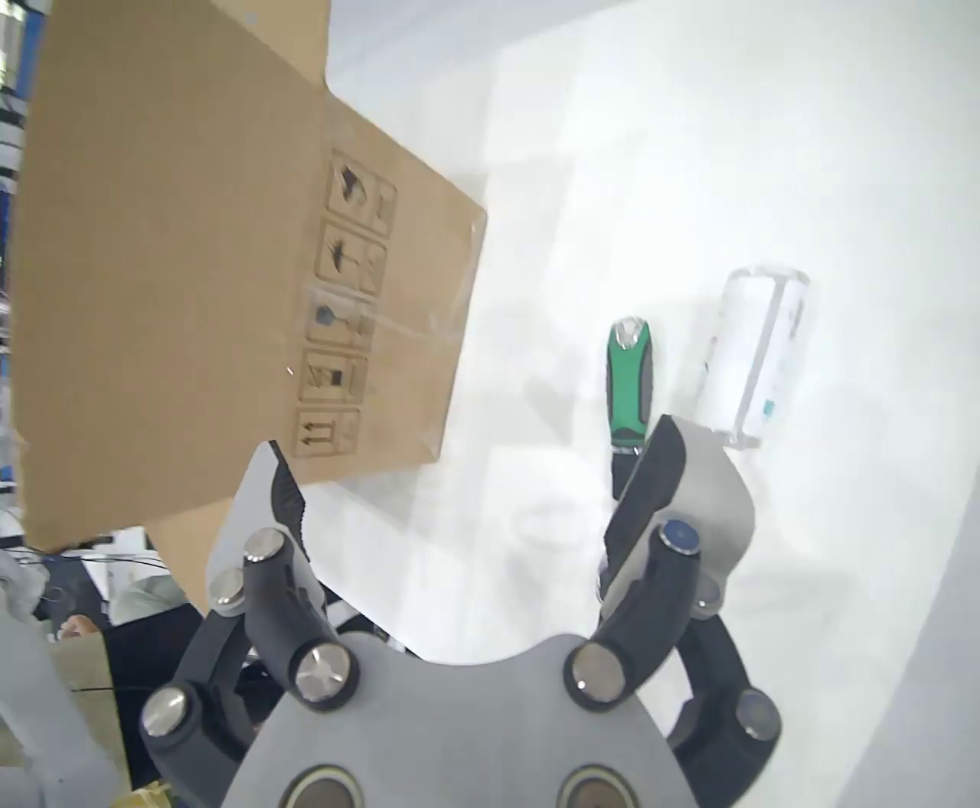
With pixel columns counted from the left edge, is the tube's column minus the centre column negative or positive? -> positive
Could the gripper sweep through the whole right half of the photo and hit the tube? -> yes
